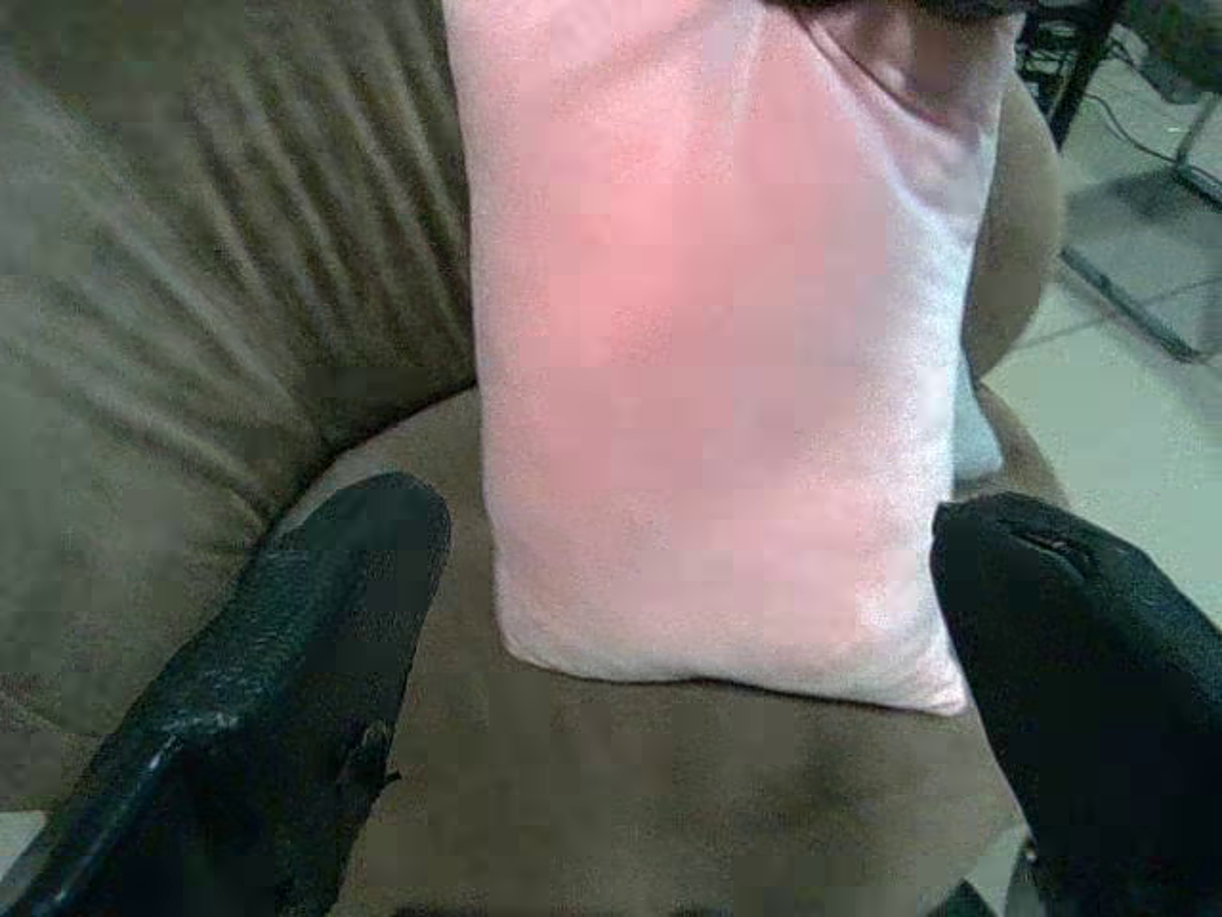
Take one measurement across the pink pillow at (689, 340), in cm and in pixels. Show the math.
Physical span: about 24.0 cm
Opposite edges: (476, 324), (954, 360)
Span in the image = sqrt((954 - 476)^2 + (360 - 324)^2) = 479 px
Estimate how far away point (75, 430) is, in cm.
44.1
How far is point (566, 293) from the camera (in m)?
0.366
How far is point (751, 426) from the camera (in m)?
0.370
